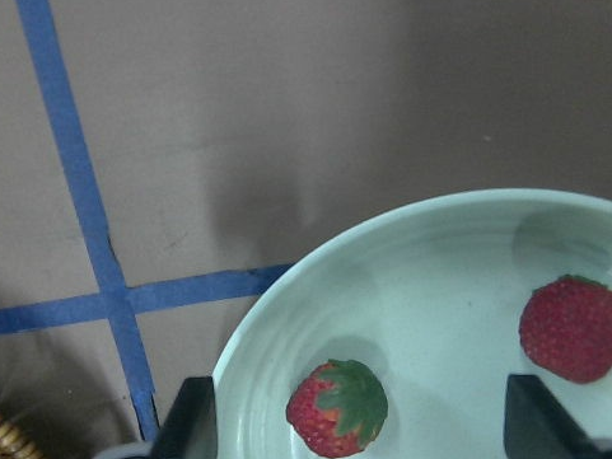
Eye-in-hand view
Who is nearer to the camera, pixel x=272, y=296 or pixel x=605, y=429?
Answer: pixel x=272, y=296
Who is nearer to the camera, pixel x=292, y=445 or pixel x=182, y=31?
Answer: pixel x=182, y=31
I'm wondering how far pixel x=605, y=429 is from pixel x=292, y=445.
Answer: 11.3 cm
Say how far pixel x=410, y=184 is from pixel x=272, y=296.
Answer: 5.8 cm
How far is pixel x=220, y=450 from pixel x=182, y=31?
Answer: 13.9 cm
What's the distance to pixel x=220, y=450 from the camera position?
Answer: 20.4 cm
